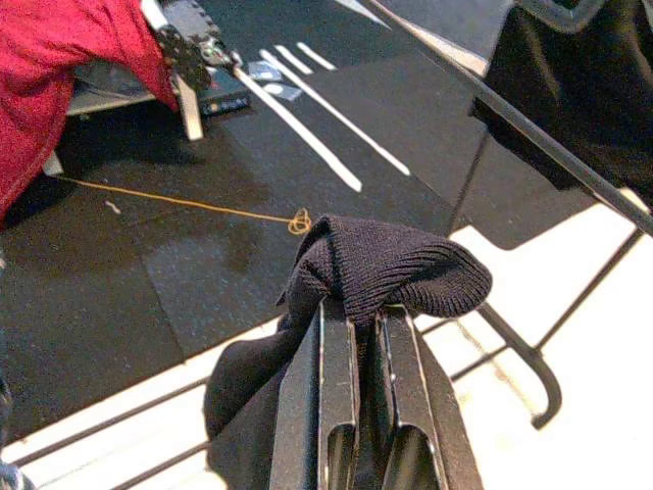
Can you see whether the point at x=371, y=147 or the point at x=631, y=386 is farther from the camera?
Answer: point at x=371, y=147
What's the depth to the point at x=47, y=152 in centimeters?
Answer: 104.4
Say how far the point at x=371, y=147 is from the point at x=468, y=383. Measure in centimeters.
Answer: 90.0
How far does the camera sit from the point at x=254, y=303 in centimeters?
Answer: 99.5
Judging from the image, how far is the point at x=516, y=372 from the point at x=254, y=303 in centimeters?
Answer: 62.9
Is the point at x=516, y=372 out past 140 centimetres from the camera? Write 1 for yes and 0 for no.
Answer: 0
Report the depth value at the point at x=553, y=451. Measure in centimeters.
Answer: 83.8
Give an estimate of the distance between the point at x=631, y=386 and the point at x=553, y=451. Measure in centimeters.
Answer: 27.7
